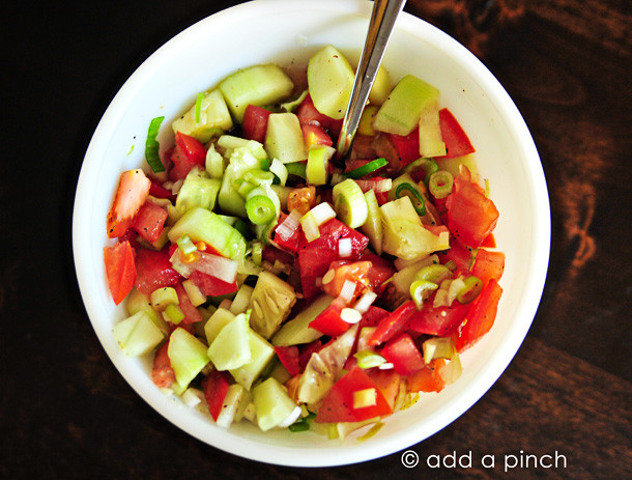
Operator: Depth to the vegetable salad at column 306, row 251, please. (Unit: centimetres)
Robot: 29.6cm or so.
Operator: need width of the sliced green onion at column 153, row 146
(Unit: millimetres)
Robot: About 6mm across.
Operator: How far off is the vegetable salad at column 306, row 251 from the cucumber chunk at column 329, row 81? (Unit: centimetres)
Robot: About 6.7cm, straight-line.
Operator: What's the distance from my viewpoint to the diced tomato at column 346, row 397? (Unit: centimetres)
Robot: The camera is 28.5cm from the diced tomato at column 346, row 397.
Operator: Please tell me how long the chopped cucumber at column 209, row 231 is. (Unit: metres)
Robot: 0.027m or so.
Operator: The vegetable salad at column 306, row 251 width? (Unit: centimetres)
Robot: 15.1cm or so.
